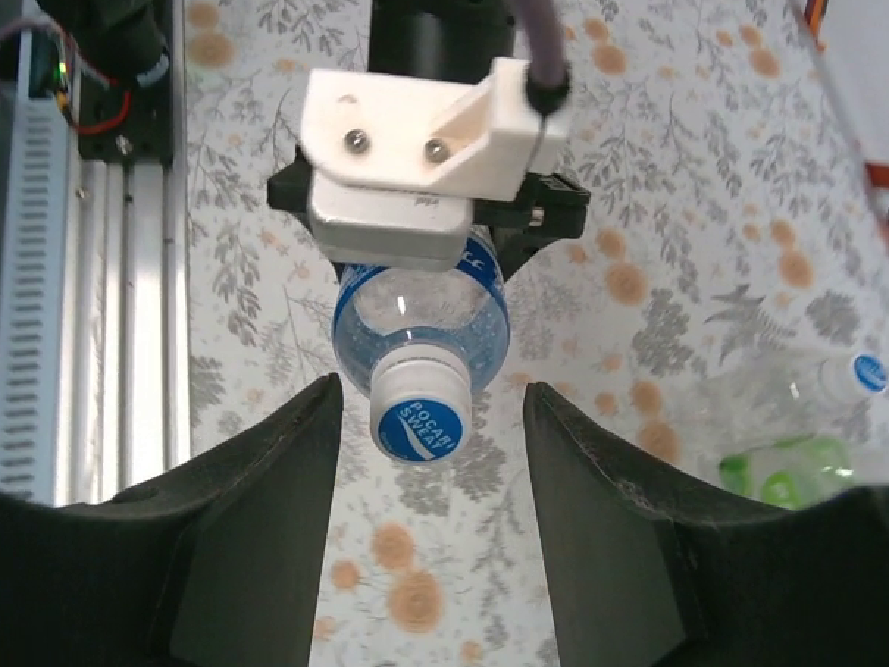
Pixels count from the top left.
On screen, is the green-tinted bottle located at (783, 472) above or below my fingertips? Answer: below
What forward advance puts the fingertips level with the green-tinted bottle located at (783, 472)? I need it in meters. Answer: about 0.099 m
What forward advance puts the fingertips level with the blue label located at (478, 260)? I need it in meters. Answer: about 0.066 m
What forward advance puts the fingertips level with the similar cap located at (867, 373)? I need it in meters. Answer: about 0.126 m
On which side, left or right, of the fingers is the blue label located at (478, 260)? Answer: right
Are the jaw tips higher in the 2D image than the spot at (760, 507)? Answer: yes
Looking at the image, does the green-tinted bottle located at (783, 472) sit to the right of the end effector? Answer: yes
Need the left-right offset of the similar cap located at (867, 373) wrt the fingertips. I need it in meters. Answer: right by 0.270 m
